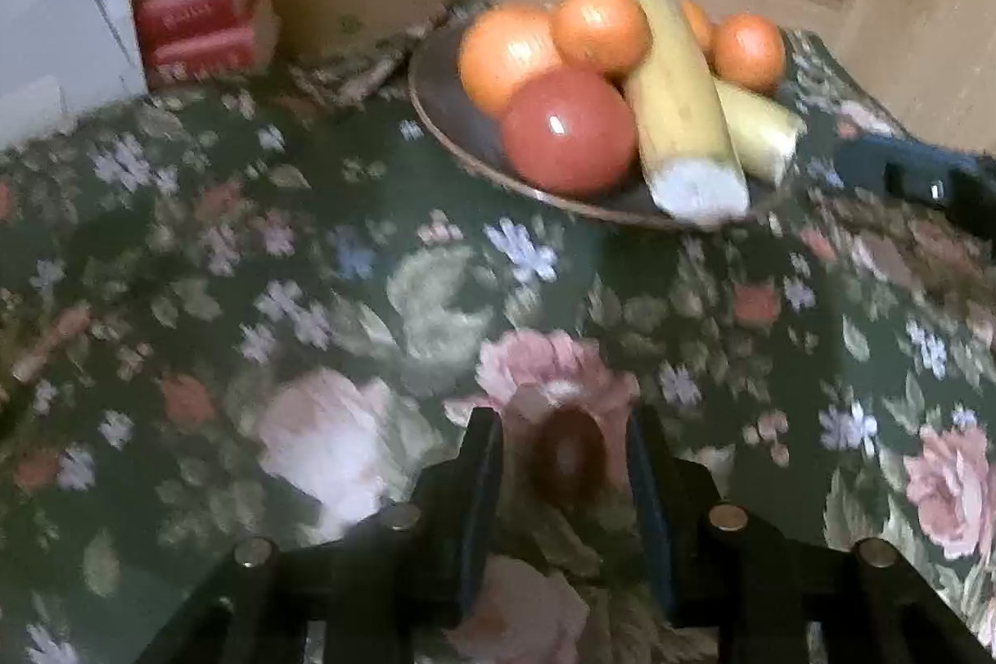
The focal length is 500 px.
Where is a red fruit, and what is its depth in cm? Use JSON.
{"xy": [568, 126], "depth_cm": 15.4}
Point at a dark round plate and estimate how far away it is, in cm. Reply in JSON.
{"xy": [450, 115], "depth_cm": 20.0}
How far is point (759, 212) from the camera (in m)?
0.195
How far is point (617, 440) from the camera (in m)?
0.141
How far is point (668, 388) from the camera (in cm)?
15.6
